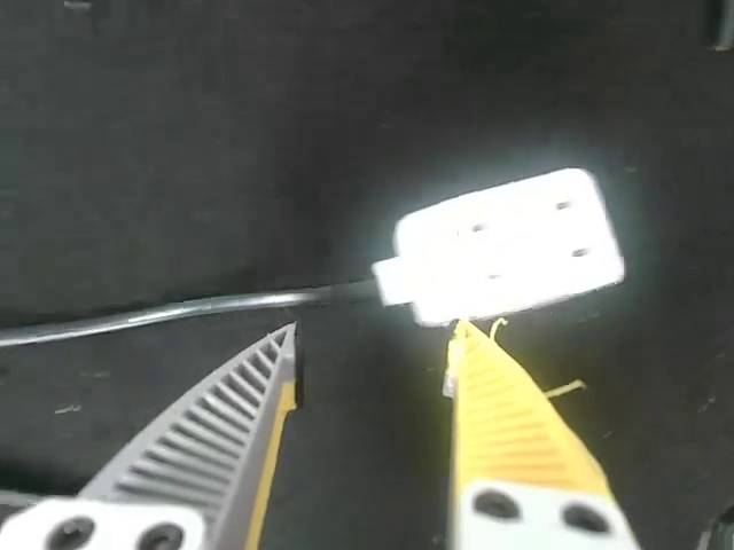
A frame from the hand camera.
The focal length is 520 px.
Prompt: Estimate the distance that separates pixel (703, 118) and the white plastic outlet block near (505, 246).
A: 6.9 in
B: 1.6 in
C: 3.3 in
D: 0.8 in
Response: C

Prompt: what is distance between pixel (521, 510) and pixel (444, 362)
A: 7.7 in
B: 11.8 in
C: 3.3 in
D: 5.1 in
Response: C

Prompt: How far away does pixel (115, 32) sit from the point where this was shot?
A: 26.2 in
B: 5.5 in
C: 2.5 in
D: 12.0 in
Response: B

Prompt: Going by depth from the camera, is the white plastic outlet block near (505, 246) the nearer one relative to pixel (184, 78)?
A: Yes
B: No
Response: A

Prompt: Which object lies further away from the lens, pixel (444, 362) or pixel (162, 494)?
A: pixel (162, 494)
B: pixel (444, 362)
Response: B

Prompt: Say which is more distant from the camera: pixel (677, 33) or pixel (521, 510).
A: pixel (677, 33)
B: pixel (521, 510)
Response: A

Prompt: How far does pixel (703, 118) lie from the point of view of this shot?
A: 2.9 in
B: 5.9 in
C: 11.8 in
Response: B

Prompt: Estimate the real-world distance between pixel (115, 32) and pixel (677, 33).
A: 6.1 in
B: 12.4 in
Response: A

